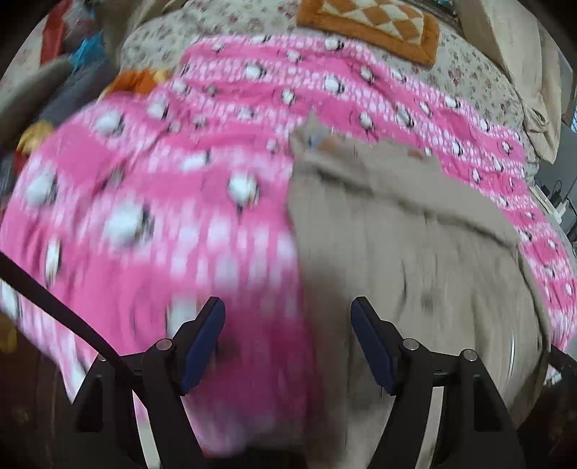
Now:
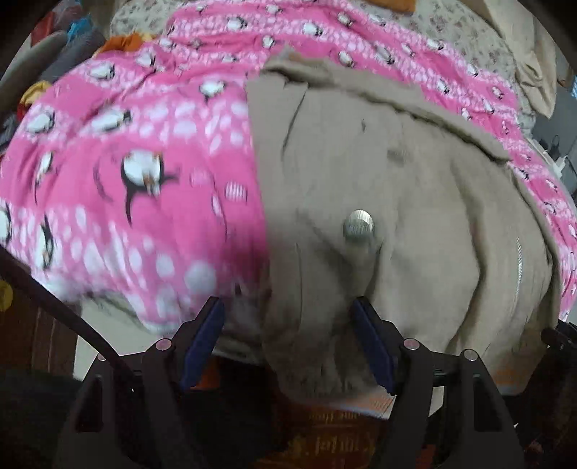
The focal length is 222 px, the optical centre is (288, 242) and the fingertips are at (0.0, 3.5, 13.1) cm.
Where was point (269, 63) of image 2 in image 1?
[304, 153]
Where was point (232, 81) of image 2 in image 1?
[265, 176]
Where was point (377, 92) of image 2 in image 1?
[411, 196]
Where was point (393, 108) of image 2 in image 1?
[424, 215]
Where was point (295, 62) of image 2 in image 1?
[329, 154]
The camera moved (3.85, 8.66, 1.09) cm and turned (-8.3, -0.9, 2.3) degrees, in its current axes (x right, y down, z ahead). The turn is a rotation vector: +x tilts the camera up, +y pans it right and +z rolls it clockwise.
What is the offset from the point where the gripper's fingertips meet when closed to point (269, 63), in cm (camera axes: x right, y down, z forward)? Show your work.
In image 1: (304, 153)
Lens distortion: too large to triangulate
Depth ≈ 19.5 cm
Right of the camera ≈ -2.2 cm
Down from the camera ≈ -20.7 cm
From the fingertips = (right, down, depth) − fingertips = (-2.2, -20.7, 19.5) − (0.0, 3.5, 13.1) = (-2.2, -24.2, 6.4) cm
Would the fingertips close on that exact spot? no
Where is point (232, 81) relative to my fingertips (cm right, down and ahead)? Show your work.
In image 1: (265, 176)
Lens distortion: too large to triangulate
Depth ≈ 19.9 cm
Right of the camera ≈ -6.4 cm
Down from the camera ≈ -18.4 cm
From the fingertips = (right, down, depth) − fingertips = (-6.4, -18.4, 19.9) − (0.0, 3.5, 13.1) = (-6.4, -21.9, 6.8) cm
Would the fingertips close on that exact spot? no
